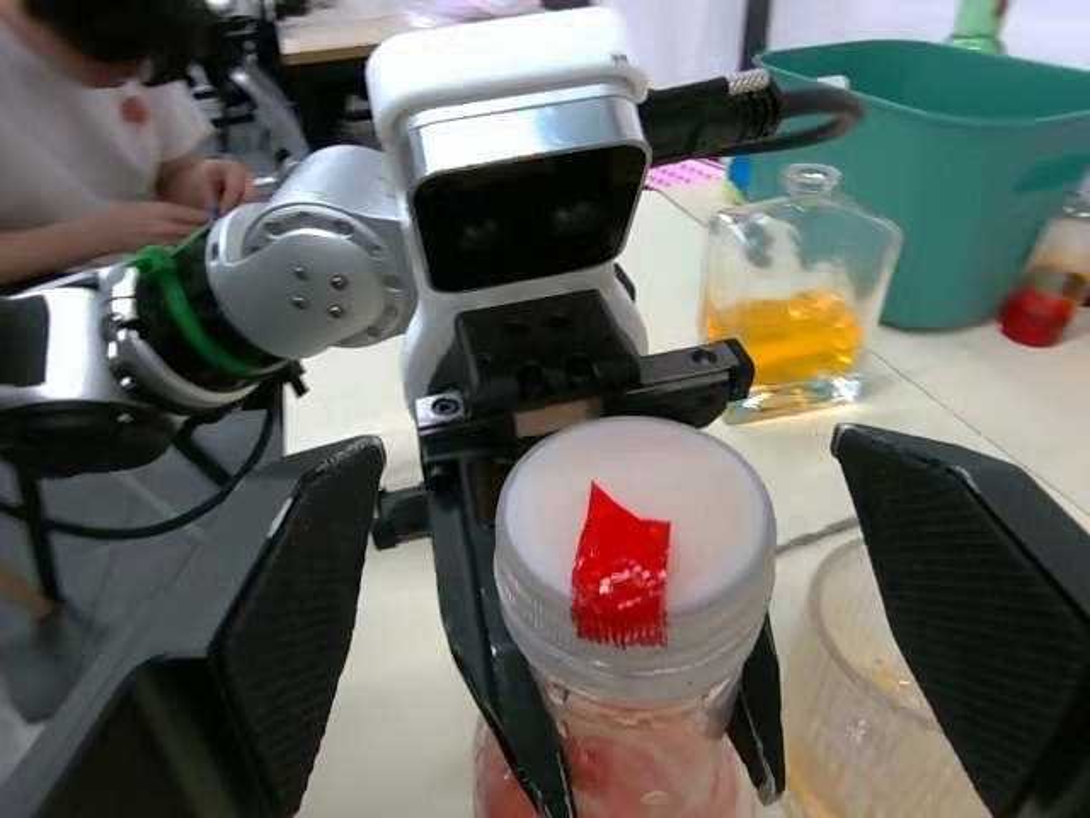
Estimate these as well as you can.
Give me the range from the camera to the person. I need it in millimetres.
912 millimeters

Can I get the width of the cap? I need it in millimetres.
38 millimeters

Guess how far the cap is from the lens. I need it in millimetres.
89 millimeters

